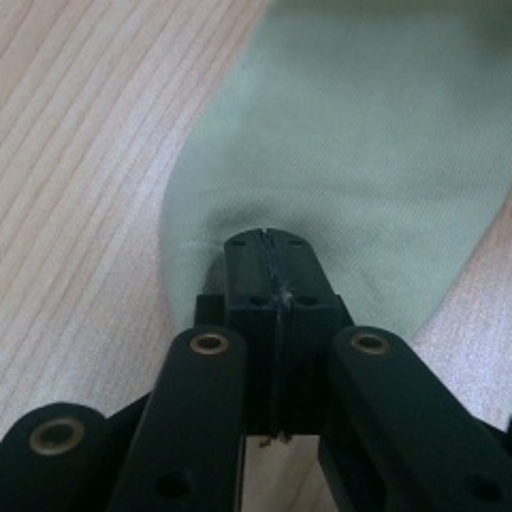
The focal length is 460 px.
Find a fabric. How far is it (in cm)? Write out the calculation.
Position in the image: (353, 150)
Opposite edges: (238, 66), (491, 219)
Apparent span = √((491 − 238)² + (219 − 66)²) = 296 px
True span ≈ 8.3 cm
Distance from the camera = focal length × true span ÷ apparent span = 460 × 8.3 ÷ 296 = 12.9 cm
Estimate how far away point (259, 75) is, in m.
0.137
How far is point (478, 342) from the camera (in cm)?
10.4
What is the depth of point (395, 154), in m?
0.122
